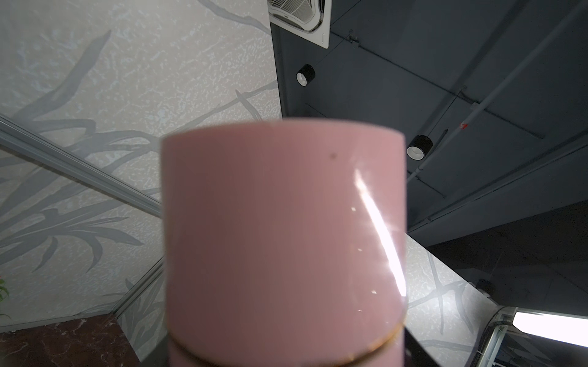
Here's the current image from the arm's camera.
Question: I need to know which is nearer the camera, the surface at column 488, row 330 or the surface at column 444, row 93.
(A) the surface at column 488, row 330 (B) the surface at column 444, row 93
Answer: (A) the surface at column 488, row 330

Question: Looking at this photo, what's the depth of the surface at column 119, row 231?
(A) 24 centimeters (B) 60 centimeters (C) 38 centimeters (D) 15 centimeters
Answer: (B) 60 centimeters

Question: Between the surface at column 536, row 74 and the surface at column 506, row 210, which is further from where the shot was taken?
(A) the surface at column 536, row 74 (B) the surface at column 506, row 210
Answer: (B) the surface at column 506, row 210

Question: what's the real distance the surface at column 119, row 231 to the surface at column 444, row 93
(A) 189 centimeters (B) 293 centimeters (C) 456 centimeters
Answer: (B) 293 centimeters

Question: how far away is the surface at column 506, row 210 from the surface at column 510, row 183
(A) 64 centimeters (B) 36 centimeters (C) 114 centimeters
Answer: (B) 36 centimeters

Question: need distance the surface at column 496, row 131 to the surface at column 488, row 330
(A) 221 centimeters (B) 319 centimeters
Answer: (A) 221 centimeters

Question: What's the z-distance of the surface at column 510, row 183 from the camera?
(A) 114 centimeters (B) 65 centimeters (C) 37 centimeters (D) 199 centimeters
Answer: (D) 199 centimeters

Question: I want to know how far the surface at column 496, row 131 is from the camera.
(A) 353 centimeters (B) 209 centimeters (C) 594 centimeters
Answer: (B) 209 centimeters

